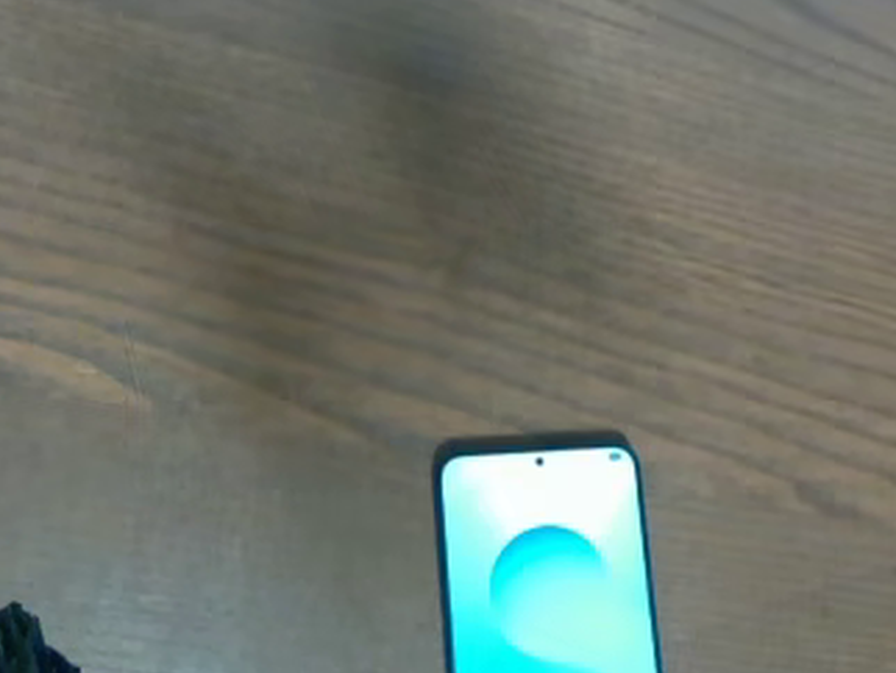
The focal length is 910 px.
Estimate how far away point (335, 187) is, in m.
0.337
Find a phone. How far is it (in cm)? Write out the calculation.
Location: (549, 615)
Edges: (446, 660), (657, 646)
Apparent size = √((657 − 446)² + (660 − 646)²) = 211 px
Physical size ≈ 7.5 cm
Distance = focal length × physical size ÷ apparent size = 910 × 7.5 ÷ 211 = 32.3 cm
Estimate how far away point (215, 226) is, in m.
0.323
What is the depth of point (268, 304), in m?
0.321
